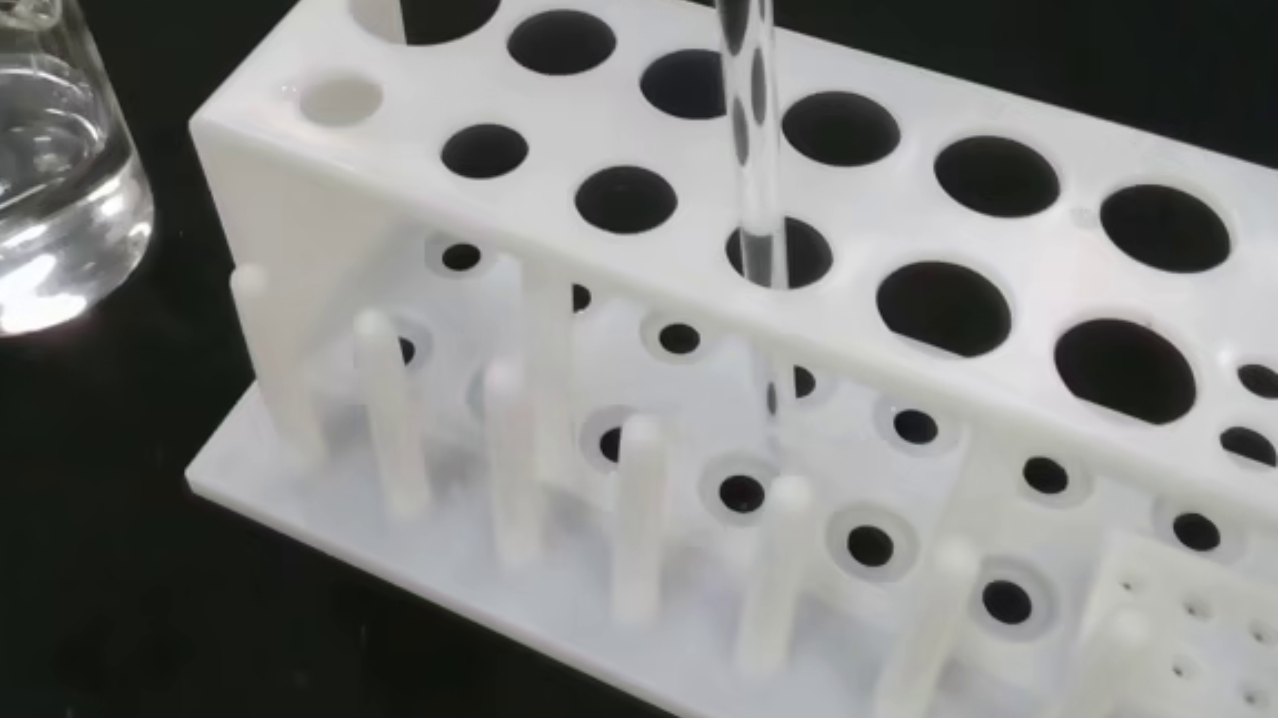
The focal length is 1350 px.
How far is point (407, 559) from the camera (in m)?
0.283
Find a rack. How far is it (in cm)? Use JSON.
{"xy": [523, 250], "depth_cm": 23.4}
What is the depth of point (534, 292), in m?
0.243
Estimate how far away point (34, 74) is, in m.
0.284
